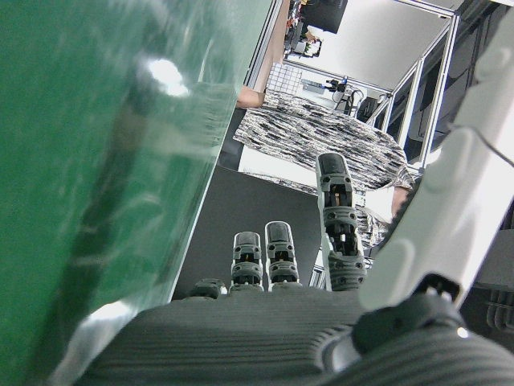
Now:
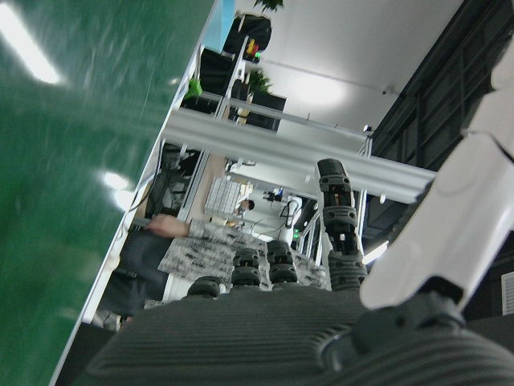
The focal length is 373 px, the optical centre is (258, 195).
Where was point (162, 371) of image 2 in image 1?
on the gripper
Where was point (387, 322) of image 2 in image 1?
on the gripper
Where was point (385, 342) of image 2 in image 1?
on the gripper
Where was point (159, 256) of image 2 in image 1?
[234, 125]
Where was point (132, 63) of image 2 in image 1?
out of view
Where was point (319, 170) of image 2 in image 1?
moved
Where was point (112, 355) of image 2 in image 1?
on the gripper
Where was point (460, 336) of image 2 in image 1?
on the gripper
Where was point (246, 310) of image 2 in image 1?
on the gripper
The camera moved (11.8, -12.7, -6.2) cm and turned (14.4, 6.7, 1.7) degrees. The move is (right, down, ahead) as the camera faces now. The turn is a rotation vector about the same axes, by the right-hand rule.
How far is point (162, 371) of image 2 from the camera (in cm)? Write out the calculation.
Match in image 1: it moves with the camera, so can't triangulate
Depth ≈ 7.2 cm
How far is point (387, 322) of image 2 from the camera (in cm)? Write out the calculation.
Match in image 1: it moves with the camera, so can't triangulate
Depth ≈ 6.9 cm
